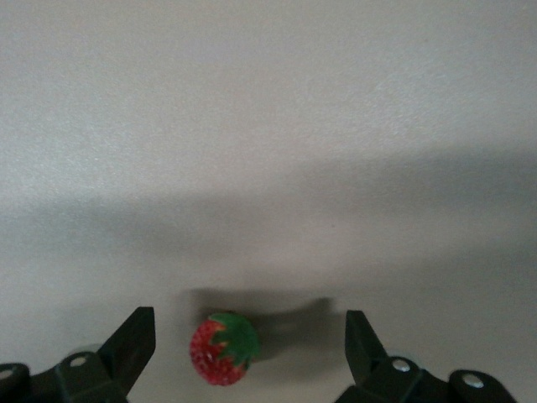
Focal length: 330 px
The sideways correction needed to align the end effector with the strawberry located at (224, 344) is 0.01 metres left.
